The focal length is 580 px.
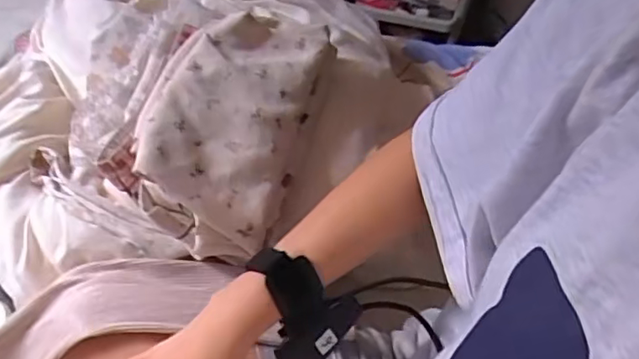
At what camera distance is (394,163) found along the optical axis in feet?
1.467

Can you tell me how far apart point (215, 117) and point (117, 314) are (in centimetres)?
20.6

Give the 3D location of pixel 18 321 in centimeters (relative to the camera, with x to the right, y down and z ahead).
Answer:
(-27.6, 13.0, 49.8)

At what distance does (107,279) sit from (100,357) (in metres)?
0.076

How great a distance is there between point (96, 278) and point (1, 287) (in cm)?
12.9

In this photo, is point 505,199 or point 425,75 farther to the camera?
point 425,75

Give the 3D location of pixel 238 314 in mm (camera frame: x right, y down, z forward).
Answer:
(-58, 95, 403)

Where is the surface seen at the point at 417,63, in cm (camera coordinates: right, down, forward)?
(15.4, -18.8, 97.1)

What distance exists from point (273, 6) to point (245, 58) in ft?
0.748

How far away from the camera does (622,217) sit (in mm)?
213

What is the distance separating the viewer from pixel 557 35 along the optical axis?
28.8cm

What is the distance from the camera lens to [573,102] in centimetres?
26.1

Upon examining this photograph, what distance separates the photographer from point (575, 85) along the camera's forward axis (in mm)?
257

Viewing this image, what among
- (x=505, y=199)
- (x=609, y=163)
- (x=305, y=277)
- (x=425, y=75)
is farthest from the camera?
(x=425, y=75)

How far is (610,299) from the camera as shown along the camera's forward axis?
205 mm

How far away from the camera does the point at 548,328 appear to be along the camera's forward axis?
219mm

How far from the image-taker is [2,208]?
1.798 ft

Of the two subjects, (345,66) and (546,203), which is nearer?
(546,203)

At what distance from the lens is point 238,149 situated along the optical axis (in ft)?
1.791

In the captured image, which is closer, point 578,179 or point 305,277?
point 578,179

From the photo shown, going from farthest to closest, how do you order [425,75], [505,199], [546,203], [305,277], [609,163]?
[425,75] > [305,277] > [505,199] > [546,203] > [609,163]

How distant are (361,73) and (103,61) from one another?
31.6 centimetres

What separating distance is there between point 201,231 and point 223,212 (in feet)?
0.083
